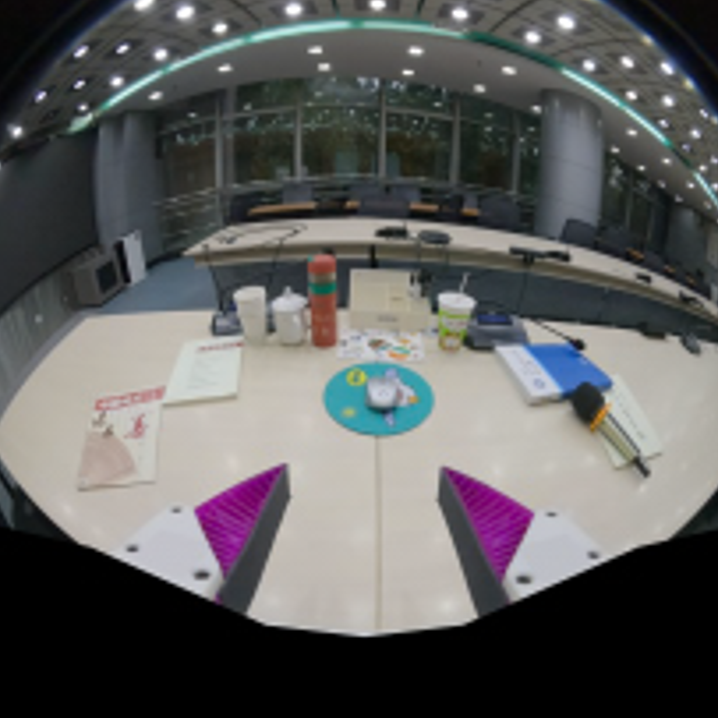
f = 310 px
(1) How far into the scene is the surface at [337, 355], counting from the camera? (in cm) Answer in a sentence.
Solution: The surface at [337, 355] lies at roughly 74.0 cm from the camera.
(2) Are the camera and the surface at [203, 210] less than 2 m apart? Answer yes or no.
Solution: No
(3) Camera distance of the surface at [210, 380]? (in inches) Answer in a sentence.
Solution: The range from the camera to the surface at [210, 380] is 25.1 in.
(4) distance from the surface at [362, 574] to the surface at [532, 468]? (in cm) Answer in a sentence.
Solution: The actual distance between the surface at [362, 574] and the surface at [532, 468] is close to 33.6 cm.
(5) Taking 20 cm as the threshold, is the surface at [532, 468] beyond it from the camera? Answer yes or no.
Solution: Yes
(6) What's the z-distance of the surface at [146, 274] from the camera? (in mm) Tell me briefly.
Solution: The surface at [146, 274] is at a depth of 3907 mm.
